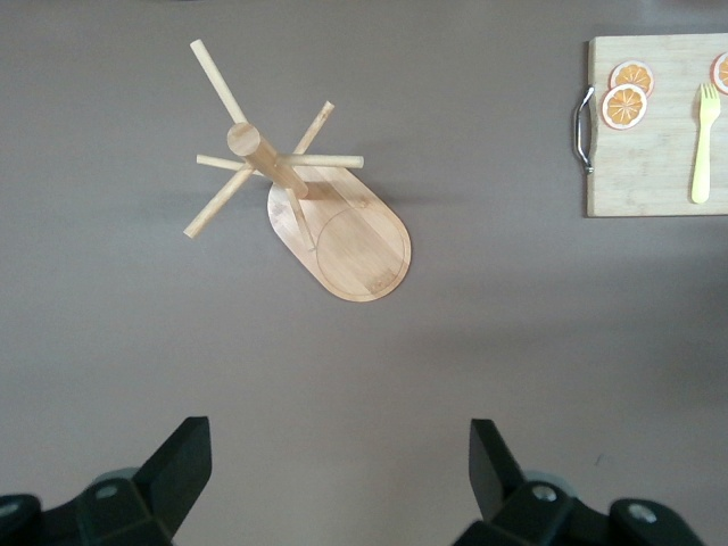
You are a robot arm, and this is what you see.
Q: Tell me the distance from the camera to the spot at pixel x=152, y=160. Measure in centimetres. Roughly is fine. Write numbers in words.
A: Sixty centimetres.
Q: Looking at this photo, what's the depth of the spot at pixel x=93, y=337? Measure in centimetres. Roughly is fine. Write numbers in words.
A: Sixty-one centimetres.
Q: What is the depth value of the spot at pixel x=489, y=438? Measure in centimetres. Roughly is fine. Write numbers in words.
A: Thirteen centimetres.
